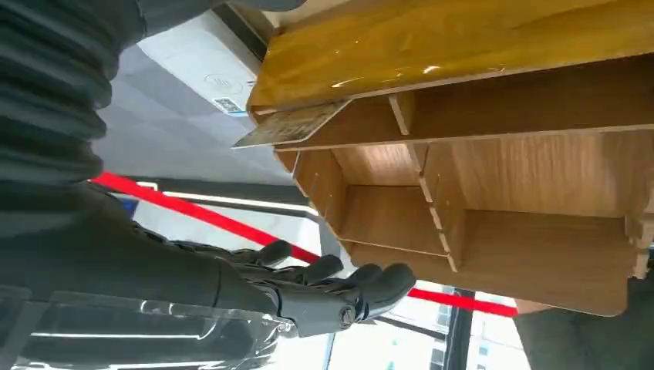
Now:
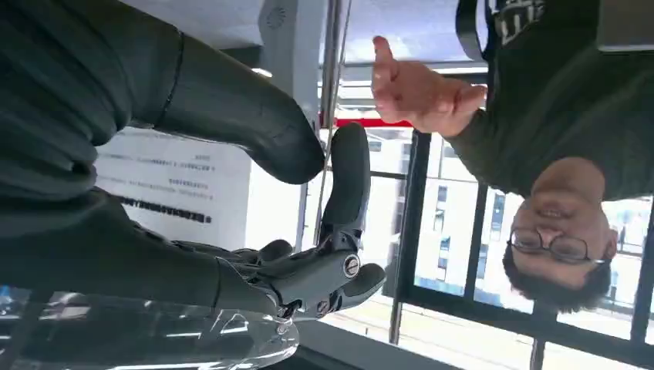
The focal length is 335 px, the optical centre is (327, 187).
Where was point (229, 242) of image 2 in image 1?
out of view
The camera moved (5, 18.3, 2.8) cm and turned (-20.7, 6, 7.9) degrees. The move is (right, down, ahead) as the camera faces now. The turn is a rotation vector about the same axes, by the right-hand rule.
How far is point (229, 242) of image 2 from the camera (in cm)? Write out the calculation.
Match in image 1: out of view, so can't triangulate
Depth by eye ~ 340.6 cm
